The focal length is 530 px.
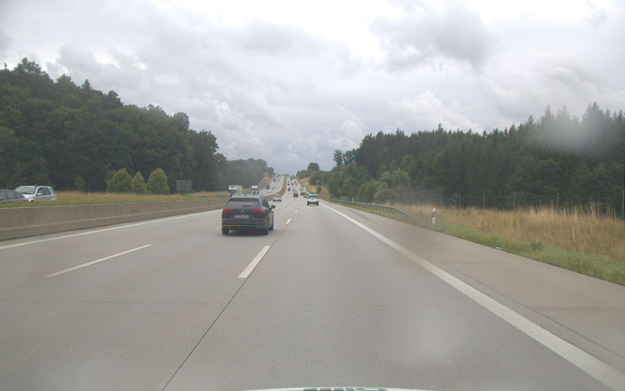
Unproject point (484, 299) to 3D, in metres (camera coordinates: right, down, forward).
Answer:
(2.51, 1.53, 7.90)

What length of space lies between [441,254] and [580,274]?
12.7 ft

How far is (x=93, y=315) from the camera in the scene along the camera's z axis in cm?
659

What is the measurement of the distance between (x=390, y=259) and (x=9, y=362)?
899 cm

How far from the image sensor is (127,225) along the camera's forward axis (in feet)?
79.3

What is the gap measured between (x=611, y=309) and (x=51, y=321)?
7.34 m

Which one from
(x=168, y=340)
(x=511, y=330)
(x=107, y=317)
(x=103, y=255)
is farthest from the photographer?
(x=103, y=255)

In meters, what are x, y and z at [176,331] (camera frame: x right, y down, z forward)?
(-1.58, 1.48, 5.86)

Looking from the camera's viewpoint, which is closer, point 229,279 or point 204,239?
point 229,279

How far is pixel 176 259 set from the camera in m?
12.3

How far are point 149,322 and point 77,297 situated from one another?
2.05m

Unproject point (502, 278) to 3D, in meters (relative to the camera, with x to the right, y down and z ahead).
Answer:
(3.49, 1.55, 9.93)

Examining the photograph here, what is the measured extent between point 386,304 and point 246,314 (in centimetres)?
205

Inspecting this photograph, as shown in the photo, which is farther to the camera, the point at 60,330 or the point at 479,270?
the point at 479,270

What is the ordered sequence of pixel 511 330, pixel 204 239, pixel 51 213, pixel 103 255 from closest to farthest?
1. pixel 511 330
2. pixel 103 255
3. pixel 204 239
4. pixel 51 213

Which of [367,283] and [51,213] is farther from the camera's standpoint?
[51,213]

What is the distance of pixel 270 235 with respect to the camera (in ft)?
64.1

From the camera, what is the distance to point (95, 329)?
233 inches

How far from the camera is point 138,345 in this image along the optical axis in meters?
5.34

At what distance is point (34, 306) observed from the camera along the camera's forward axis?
6967 millimetres

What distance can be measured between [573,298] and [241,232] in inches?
435

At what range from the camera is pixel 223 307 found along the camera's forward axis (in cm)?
709

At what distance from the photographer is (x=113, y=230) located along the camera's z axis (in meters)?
21.7
